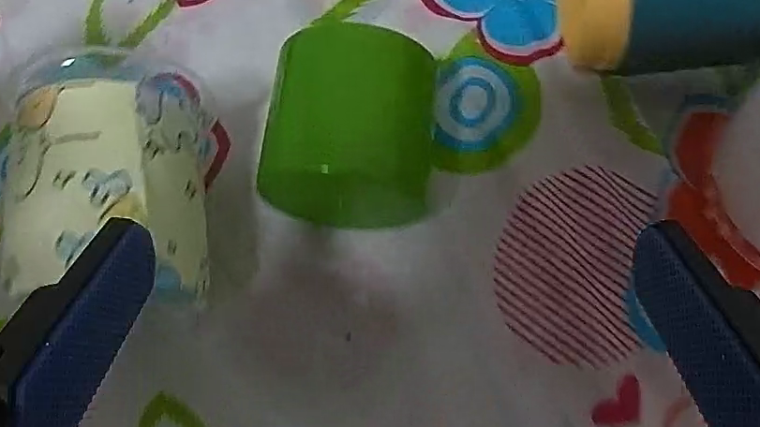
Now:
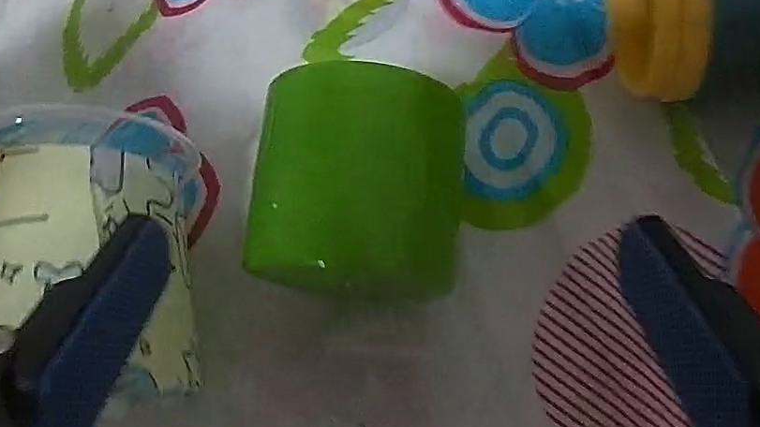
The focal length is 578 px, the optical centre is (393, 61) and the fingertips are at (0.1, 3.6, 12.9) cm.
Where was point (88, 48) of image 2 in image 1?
[110, 32]
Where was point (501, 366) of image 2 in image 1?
[467, 283]
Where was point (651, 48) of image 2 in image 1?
[584, 27]
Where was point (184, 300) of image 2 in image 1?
[201, 224]
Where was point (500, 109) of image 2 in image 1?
[467, 79]
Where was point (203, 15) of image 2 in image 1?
[216, 6]
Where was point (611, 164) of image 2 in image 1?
[557, 123]
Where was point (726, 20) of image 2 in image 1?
[648, 6]
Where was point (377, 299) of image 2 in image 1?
[362, 226]
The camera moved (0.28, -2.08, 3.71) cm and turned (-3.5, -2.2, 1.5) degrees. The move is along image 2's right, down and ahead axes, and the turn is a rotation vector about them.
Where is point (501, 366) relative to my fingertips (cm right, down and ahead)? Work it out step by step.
Match in image 1: (467, 283)
Lens distortion: too large to triangulate
Estimated depth ≈ 12.8 cm
Right of the camera ≈ 2.7 cm
Down from the camera ≈ 7.6 cm
Offset = (right, down, depth) − fingertips = (2.7, 7.6, 12.8) − (0.1, 3.6, 12.9) = (2.6, 4.0, -0.1) cm
Would closing now pinch that exact spot? no
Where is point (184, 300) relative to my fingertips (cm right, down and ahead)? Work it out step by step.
Match in image 1: (201, 224)
Lens distortion: too large to triangulate
Estimated depth ≈ 12.8 cm
Right of the camera ≈ -5.2 cm
Down from the camera ≈ 5.9 cm
Offset = (right, down, depth) − fingertips = (-5.2, 5.9, 12.8) − (0.1, 3.6, 12.9) = (-5.3, 2.3, -0.1) cm
Would closing now pinch that exact spot? no
